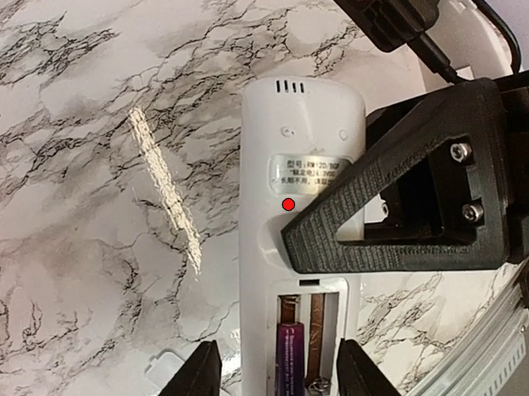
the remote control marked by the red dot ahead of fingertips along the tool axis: 1 inch.
